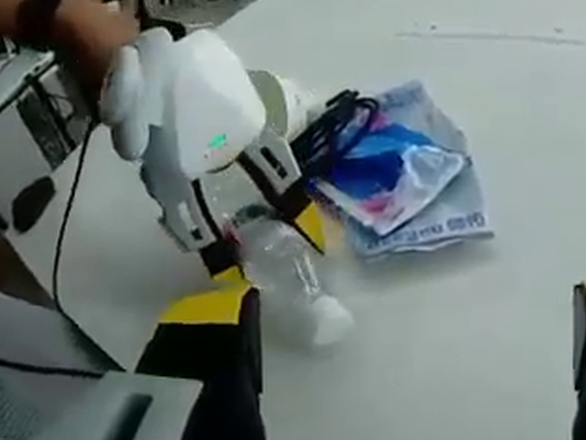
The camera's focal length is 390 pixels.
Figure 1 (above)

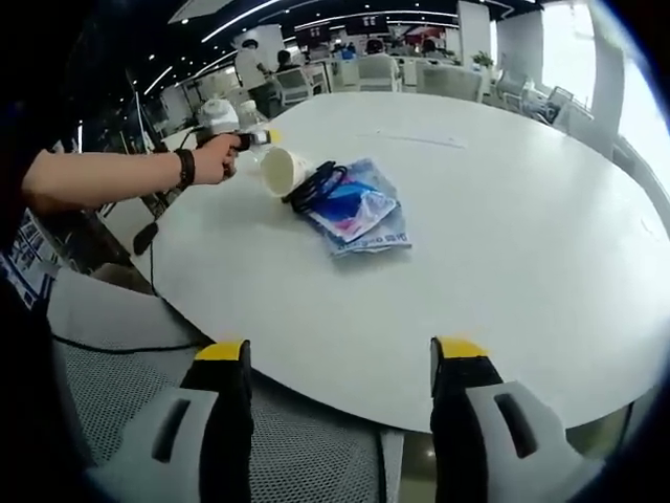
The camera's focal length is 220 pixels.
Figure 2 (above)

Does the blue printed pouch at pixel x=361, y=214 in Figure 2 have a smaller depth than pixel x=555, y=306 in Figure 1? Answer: no
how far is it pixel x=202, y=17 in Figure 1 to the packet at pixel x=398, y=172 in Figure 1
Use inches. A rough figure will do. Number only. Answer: 154
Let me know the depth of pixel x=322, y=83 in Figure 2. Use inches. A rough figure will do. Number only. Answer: 111
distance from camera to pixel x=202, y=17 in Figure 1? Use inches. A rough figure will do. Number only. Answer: 140
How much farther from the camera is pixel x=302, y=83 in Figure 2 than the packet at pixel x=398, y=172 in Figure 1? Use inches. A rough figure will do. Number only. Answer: 77
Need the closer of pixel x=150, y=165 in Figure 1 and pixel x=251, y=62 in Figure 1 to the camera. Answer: pixel x=150, y=165 in Figure 1
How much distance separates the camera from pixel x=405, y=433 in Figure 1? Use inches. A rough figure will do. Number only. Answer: 8
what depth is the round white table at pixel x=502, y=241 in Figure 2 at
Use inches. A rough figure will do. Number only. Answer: 10
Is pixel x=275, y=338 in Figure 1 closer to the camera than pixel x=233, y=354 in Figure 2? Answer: no
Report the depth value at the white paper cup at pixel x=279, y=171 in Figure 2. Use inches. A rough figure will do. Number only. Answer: 12
